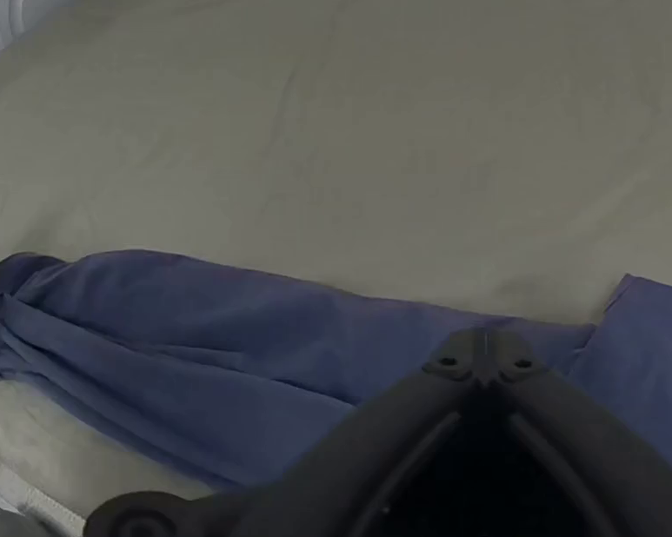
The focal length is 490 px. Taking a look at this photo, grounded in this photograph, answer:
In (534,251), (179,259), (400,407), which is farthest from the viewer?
(179,259)

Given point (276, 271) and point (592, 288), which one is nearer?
point (592, 288)

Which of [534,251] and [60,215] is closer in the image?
[534,251]

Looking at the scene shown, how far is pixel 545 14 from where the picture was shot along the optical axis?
1.715 feet

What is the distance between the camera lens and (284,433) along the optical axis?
0.899 feet

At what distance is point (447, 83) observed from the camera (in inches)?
18.44

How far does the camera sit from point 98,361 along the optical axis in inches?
13.11

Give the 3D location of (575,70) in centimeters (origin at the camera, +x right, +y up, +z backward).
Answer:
(24.4, 20.0, -43.7)

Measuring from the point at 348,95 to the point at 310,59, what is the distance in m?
0.10

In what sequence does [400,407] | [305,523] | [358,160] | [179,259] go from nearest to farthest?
[305,523] → [400,407] → [179,259] → [358,160]

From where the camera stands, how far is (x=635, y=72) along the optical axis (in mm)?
411

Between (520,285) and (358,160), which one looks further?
(358,160)

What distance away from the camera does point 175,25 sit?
72.7 cm

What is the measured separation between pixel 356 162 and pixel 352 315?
17.0 centimetres

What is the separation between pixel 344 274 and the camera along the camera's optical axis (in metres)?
0.36

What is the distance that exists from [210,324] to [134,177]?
239 millimetres

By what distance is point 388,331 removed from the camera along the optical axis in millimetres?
293

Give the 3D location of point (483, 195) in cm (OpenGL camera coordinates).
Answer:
(11.4, 5.5, -36.9)

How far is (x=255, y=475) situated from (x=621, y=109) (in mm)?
419

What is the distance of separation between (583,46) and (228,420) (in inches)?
19.93

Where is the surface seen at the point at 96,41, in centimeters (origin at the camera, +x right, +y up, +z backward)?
(-45.1, 35.3, -77.2)

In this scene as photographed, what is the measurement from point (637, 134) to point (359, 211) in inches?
9.94

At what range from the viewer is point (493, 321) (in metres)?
0.29
